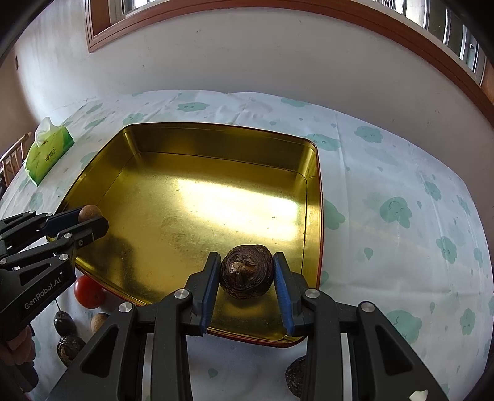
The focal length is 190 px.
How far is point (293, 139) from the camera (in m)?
0.177
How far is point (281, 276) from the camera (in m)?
0.095
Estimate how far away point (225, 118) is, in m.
0.286
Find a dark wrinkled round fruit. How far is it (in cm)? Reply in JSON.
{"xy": [247, 271], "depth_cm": 10.4}
